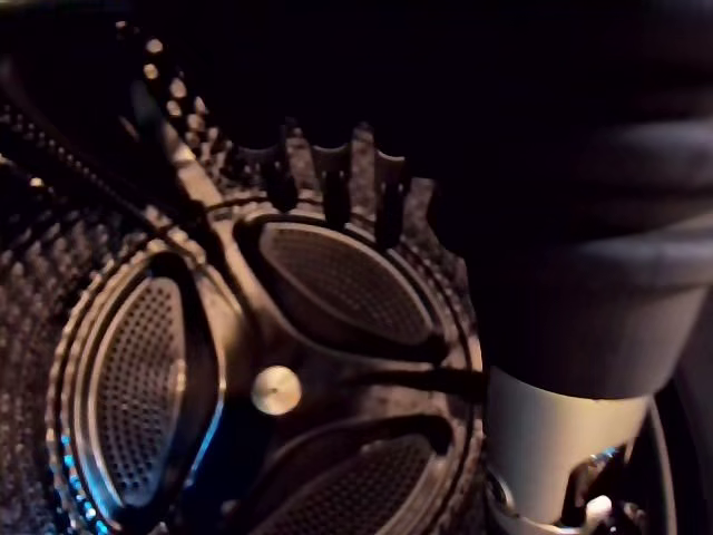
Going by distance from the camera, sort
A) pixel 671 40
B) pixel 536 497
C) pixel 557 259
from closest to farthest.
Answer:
pixel 671 40
pixel 557 259
pixel 536 497

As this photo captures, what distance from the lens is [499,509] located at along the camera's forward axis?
123 millimetres

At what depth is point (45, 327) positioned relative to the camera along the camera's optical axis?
0.378 m

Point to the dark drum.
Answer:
(146, 380)

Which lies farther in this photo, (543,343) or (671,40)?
(543,343)

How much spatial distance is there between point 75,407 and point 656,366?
51.7 centimetres

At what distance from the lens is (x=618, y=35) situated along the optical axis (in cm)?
4.9

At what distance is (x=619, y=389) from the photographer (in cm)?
8.0

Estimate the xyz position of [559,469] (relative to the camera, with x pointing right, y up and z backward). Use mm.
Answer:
(52, -51, -92)

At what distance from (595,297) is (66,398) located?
51.6 centimetres

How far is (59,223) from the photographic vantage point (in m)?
0.370

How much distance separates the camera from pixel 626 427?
3.36 inches

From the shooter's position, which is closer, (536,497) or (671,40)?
(671,40)

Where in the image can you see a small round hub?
(275, 390)

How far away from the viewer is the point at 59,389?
383mm

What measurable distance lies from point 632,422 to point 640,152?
69 millimetres

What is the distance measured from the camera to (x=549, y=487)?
96 mm

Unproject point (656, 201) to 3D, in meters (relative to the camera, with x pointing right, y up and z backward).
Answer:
(0.050, 0.014, -0.059)

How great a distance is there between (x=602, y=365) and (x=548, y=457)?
3.3 cm
